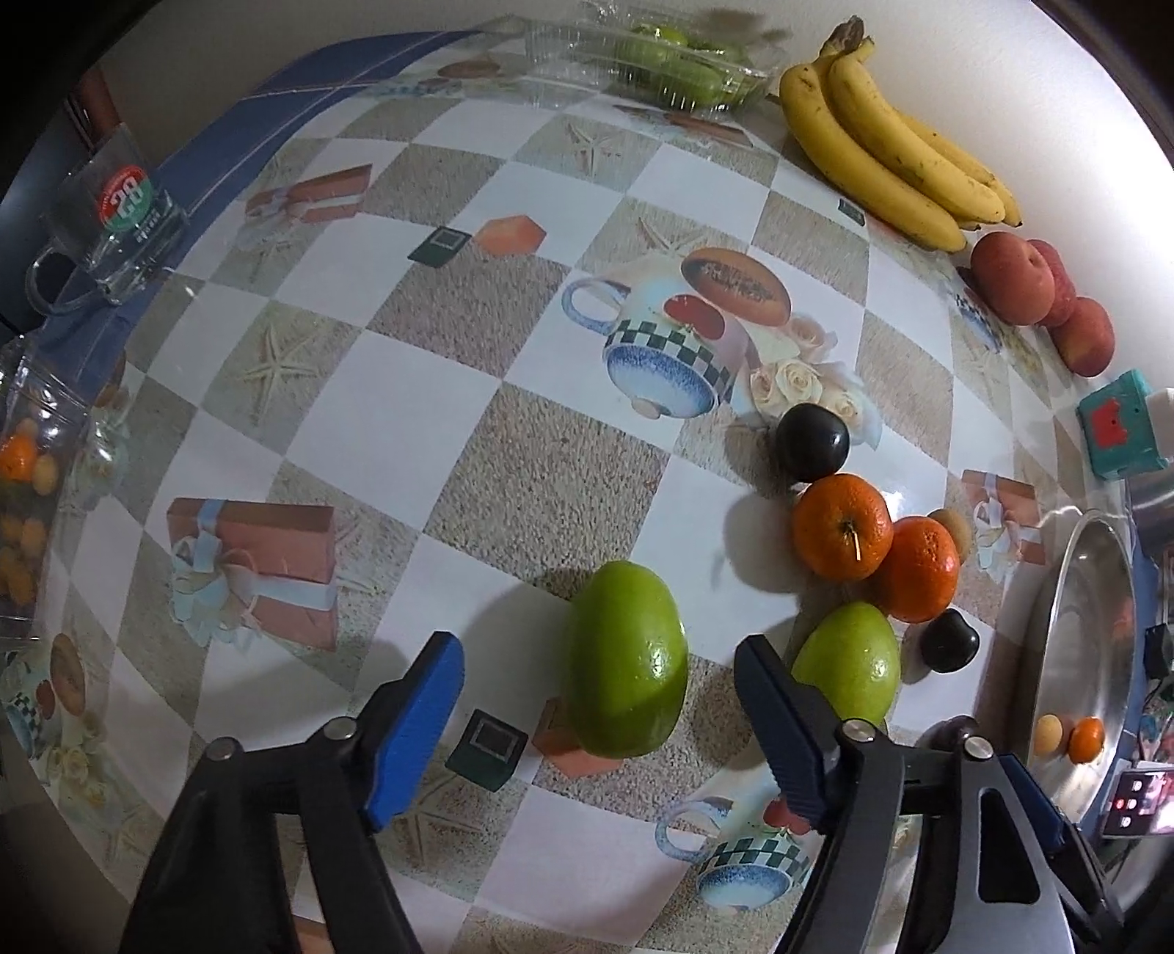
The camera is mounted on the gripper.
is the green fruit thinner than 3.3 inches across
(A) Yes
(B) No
(A) Yes
